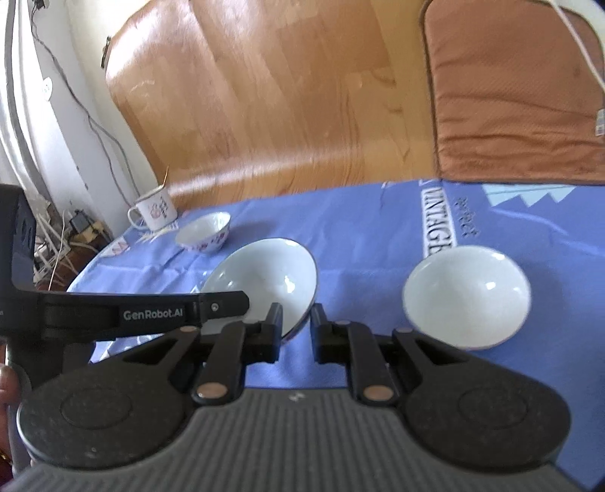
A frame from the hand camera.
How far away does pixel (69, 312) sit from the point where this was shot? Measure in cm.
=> ~8.7 centimetres.
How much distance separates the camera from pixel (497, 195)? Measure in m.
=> ~0.305 metres.
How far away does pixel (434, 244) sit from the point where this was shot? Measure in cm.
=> ~27.1 centimetres.
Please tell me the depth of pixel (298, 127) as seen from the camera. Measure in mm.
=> ~519 millimetres.
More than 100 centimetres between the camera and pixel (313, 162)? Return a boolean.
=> False
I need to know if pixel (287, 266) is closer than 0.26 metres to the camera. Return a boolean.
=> True
